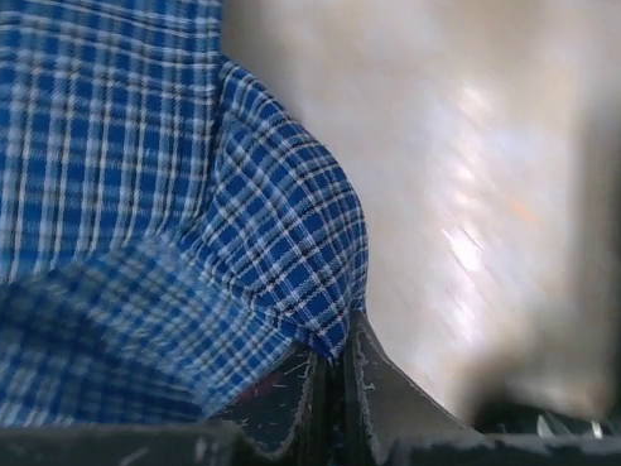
**Would you say the checked cloth near 285,235 or the spot at 457,147 is farther from the camera?**
The spot at 457,147

**For this image, determine the depth of the spot at 456,209. Answer in centimeters. Roughly is fine.**
20 cm

**Checking: how far is the spot at 384,417 from my camera right now (centimeters)? Roughly is fine.**
8 cm

**Of the spot at 200,138 and the spot at 419,323, which has the smaller depth?**
The spot at 200,138

**Estimate the real-world distance between the spot at 384,417 and the checked cloth near 285,235. Answer in centimeters. Roughly is fine.**
7 cm

**In the actual world, the spot at 129,3 is how far from the spot at 457,147 (centimeters)? Roughly is fine.**
11 cm

